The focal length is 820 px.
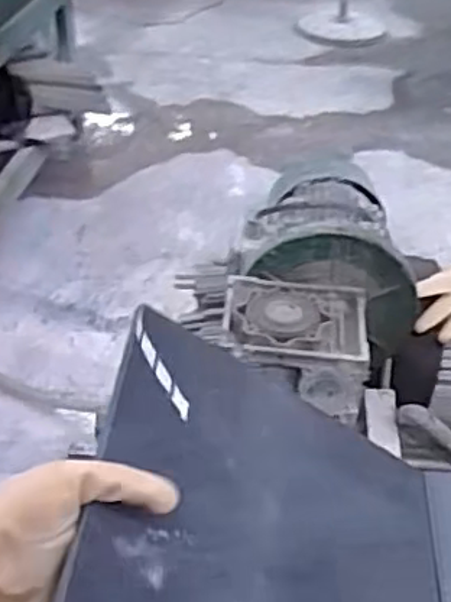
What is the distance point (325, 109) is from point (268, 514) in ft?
7.898

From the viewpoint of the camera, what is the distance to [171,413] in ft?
1.869

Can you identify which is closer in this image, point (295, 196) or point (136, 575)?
point (136, 575)

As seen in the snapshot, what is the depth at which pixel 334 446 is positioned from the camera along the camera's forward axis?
68.0 cm

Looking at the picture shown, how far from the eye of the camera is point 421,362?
1034 millimetres

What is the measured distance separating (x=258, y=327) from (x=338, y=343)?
0.086 metres

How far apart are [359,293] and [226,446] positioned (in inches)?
12.73

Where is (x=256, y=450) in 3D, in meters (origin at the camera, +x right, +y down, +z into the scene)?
(0.024, 0.113, 0.606)

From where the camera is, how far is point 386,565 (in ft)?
2.001

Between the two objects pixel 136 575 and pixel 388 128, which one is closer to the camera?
pixel 136 575

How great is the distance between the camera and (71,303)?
2030mm

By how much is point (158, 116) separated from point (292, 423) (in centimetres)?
202.3

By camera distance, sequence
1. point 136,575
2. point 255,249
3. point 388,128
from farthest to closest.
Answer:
1. point 388,128
2. point 255,249
3. point 136,575

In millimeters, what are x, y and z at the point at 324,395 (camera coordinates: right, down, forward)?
(98, 94, 792)

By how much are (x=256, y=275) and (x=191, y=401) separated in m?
0.291

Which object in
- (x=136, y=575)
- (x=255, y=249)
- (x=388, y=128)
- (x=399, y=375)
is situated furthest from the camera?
(x=388, y=128)

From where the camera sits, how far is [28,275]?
82.99 inches

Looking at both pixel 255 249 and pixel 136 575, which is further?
pixel 255 249

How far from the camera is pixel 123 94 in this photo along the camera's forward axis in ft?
8.095

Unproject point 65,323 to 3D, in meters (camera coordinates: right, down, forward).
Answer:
(-0.380, 0.058, 1.972)

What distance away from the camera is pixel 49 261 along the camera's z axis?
7.041 ft

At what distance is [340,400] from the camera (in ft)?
2.607

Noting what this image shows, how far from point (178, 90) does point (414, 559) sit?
7.656ft
